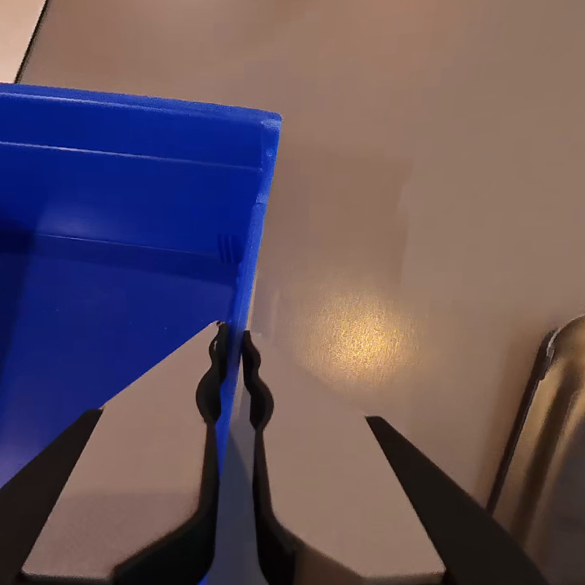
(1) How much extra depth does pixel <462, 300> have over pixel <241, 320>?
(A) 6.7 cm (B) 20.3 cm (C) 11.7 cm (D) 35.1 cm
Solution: C
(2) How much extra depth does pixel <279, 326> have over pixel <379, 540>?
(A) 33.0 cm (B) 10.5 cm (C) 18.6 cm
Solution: C
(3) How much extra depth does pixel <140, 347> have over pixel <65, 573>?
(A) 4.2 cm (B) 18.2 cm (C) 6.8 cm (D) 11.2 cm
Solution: B
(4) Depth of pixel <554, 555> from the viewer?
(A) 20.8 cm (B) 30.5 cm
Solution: A
